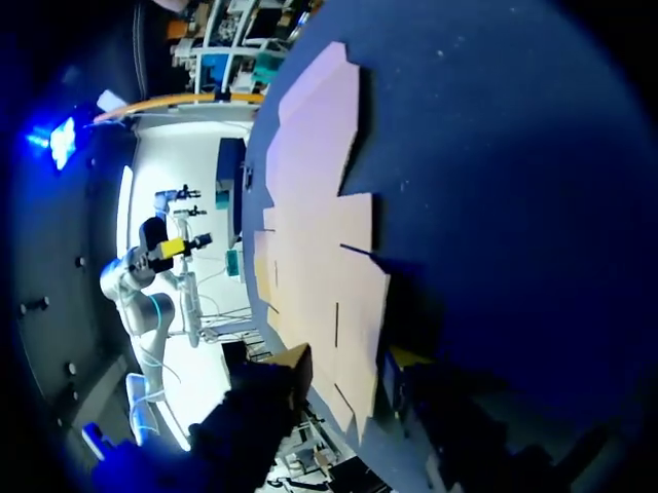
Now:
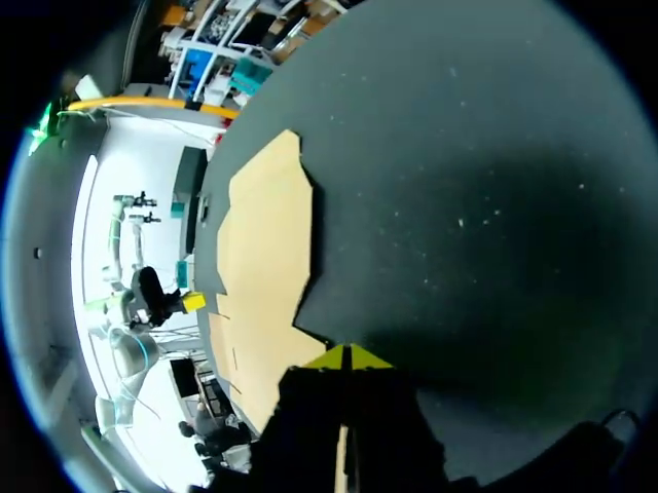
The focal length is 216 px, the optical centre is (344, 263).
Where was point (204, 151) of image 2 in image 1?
[241, 139]
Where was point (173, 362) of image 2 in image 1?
[224, 345]
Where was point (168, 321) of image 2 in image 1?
[220, 310]
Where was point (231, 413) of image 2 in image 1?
hidden
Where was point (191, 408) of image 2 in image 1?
hidden
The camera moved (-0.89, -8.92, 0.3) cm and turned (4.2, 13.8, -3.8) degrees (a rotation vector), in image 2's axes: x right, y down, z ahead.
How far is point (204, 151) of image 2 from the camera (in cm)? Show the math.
Match in image 1: (241, 139)
Lens distortion: too large to triangulate
Depth ≈ 105.6 cm
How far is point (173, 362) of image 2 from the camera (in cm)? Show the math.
Match in image 1: (224, 345)
Lens distortion: too large to triangulate
Depth ≈ 129.1 cm
